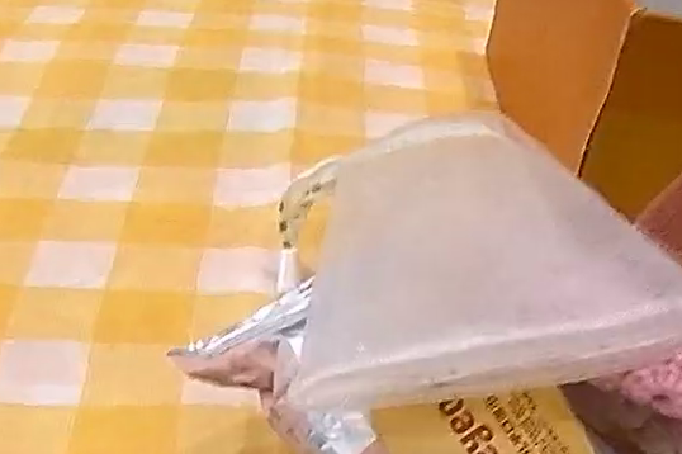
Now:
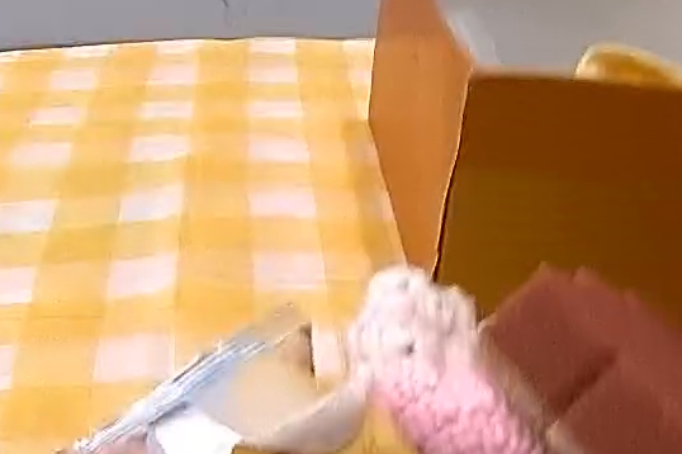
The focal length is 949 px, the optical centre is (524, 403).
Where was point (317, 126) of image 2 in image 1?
[433, 56]
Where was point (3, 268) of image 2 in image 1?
[102, 164]
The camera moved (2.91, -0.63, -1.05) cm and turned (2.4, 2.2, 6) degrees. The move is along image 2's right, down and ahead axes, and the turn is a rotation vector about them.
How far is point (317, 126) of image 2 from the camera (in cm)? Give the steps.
Match in image 1: (433, 56)
Lens distortion: too large to triangulate
Estimated depth ~ 50.6 cm
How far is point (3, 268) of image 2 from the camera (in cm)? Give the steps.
Match in image 1: (102, 164)
Lens distortion: too large to triangulate
Estimated depth ~ 36.8 cm
